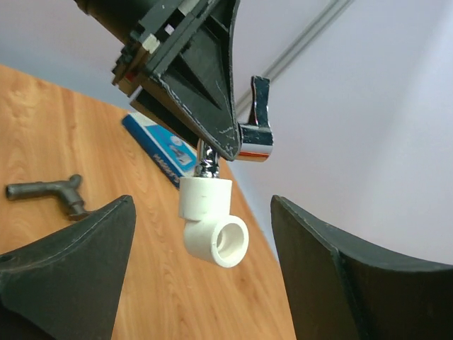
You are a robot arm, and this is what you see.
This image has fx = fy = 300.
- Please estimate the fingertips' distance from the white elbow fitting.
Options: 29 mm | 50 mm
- 50 mm
